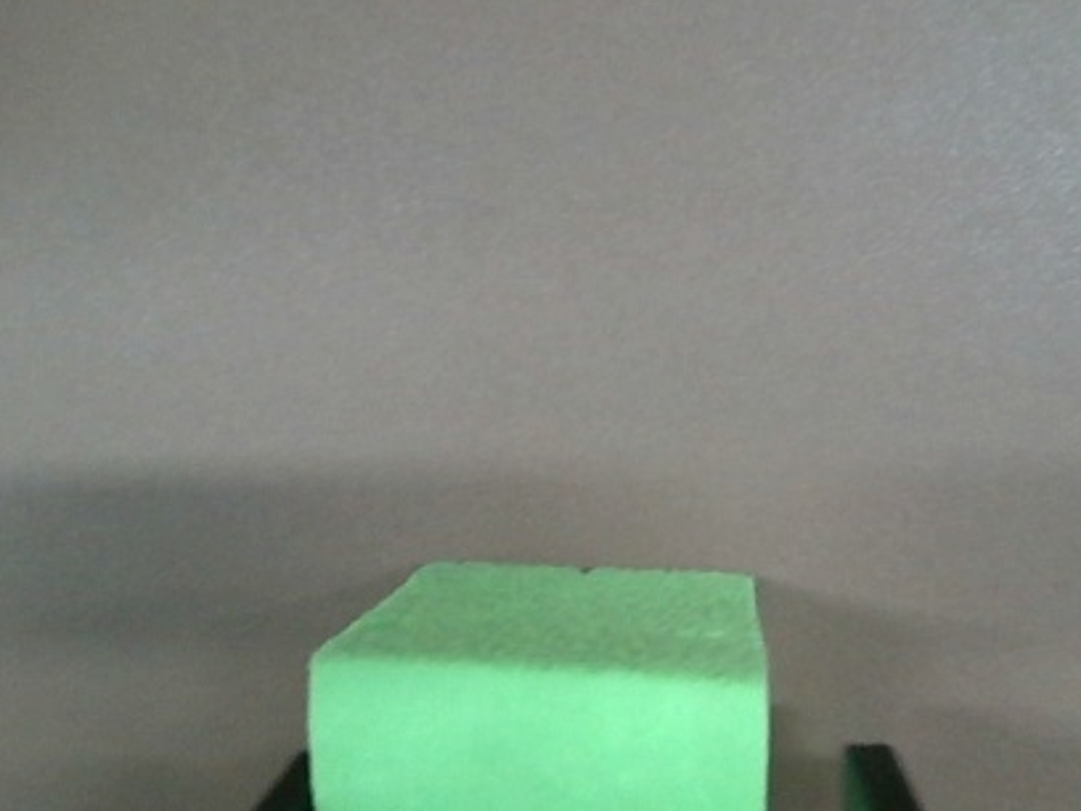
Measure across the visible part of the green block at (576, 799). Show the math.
Actual size ≈ 5.6 cm
Edges: (316, 799), (764, 799)
Size in pixels = 764 - 316 = 448 px
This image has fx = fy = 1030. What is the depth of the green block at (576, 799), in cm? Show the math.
Distance = focal length * actual size / size in pixels = 1030 * 5.6 / 448 = 12.9 cm
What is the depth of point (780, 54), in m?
0.18
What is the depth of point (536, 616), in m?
0.15
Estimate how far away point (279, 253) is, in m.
0.19
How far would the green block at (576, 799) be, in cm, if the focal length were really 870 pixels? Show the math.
Distance = focal length * actual size / size in pixels = 870 * 5.6 / 448 = 10.9 cm
